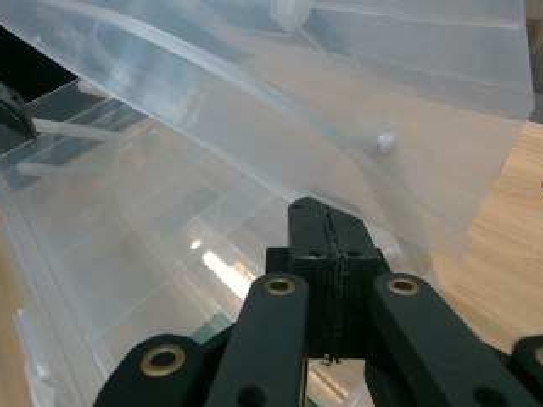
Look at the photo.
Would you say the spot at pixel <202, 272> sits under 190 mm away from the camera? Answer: No
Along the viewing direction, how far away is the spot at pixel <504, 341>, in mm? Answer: Approximately 251 mm
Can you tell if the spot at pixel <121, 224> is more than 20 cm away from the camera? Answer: Yes
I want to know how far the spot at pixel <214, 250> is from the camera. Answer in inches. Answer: Approximately 14.5 in
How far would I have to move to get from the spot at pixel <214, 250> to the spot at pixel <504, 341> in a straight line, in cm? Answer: Approximately 25.5 cm
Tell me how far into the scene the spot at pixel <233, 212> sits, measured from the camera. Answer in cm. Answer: Approximately 39.7 cm
